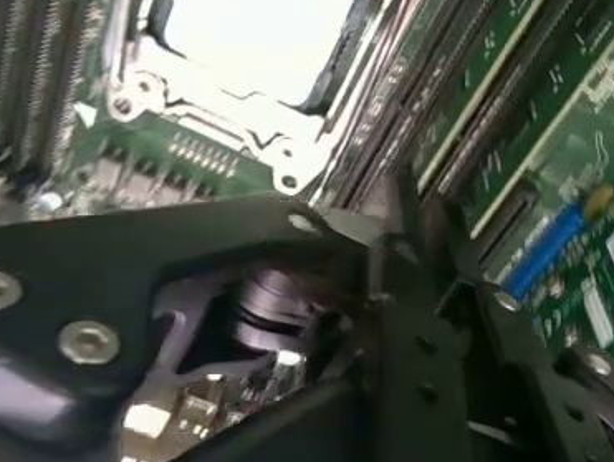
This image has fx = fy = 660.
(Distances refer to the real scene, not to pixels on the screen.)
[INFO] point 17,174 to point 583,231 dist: 181 mm
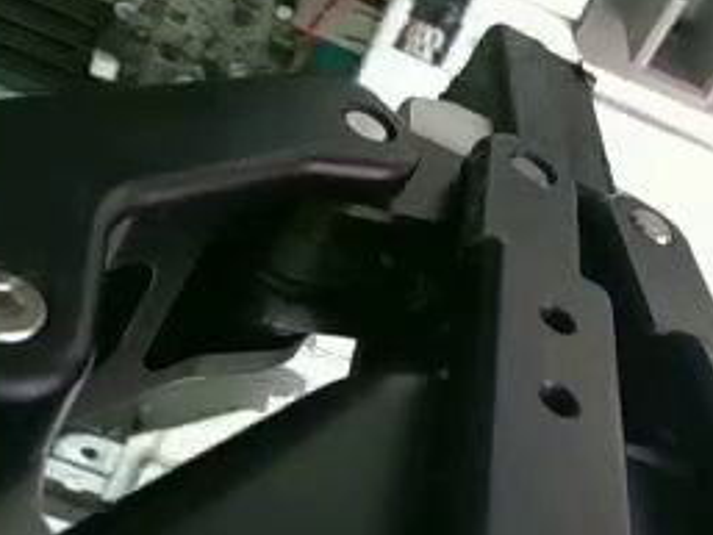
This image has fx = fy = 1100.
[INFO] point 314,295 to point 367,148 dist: 15 mm
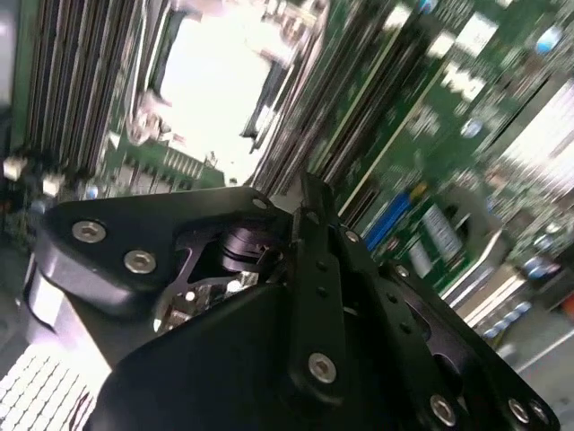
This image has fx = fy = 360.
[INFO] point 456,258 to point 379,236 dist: 64 mm
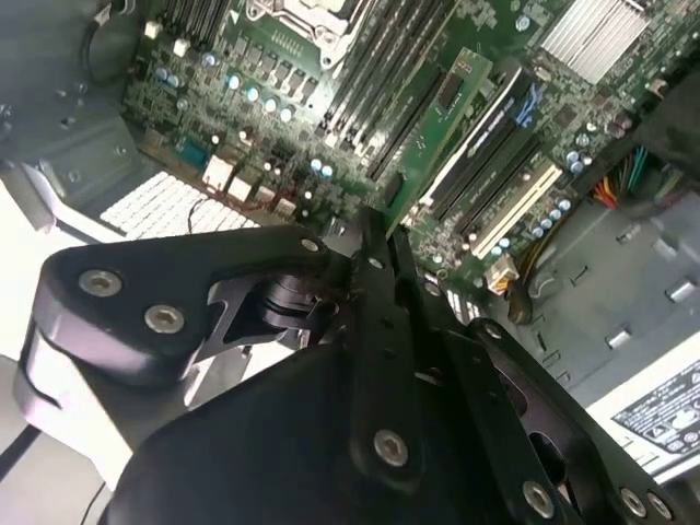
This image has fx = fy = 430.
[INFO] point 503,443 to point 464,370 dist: 18 mm
